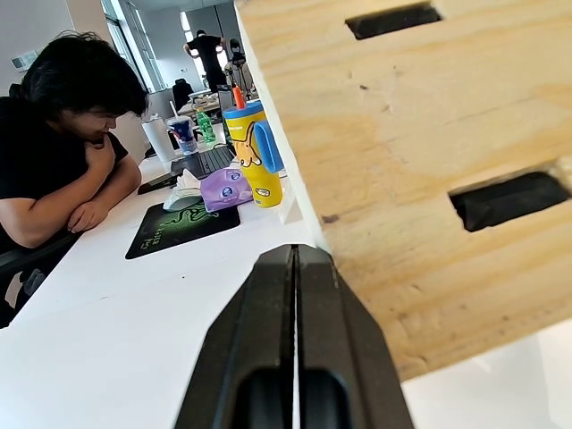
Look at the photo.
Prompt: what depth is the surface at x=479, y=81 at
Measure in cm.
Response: 10.5cm.

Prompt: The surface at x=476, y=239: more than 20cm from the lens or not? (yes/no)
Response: no

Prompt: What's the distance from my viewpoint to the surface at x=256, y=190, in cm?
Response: Roughly 59.9cm from the viewpoint.

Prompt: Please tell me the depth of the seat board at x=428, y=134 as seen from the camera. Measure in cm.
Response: I'd estimate 10.0cm.

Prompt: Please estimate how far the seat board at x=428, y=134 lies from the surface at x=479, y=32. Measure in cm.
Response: About 5.5cm.

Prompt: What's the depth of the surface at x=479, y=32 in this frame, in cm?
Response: 11.1cm from the camera.

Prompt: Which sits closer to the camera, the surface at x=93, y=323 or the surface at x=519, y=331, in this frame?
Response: The surface at x=519, y=331 sits closer.

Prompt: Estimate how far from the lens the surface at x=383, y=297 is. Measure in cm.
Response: The depth is 8.7cm.

